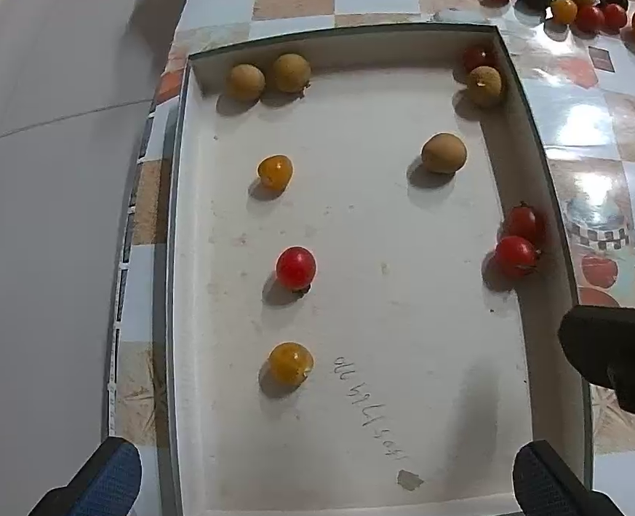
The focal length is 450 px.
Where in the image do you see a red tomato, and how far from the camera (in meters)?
(296, 266), 0.234 meters

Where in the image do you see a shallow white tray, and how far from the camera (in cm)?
(358, 514), 20.8 cm

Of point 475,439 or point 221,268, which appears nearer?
point 475,439

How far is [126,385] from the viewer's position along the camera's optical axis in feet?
0.832

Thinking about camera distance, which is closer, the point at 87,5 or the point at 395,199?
the point at 395,199

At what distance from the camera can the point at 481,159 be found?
0.864 ft

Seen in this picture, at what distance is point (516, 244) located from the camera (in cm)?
22.6

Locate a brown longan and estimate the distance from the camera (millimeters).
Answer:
[442,152], 244 millimeters

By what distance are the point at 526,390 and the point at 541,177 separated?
119 mm

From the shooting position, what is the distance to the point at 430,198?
0.848 feet

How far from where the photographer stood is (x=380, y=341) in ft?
0.773

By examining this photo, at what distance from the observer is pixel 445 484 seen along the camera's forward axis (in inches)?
8.21

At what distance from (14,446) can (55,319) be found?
338 millimetres

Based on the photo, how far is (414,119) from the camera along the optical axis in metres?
0.278

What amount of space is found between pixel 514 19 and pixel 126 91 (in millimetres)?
1035

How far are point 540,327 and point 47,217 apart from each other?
3.656 ft

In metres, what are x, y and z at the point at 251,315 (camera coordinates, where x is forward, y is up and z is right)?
(0.251, -0.032, -0.037)

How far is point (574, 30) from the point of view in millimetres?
293

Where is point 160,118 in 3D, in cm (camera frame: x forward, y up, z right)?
(30.9, 10.6, -11.6)

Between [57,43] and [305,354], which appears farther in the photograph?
[57,43]
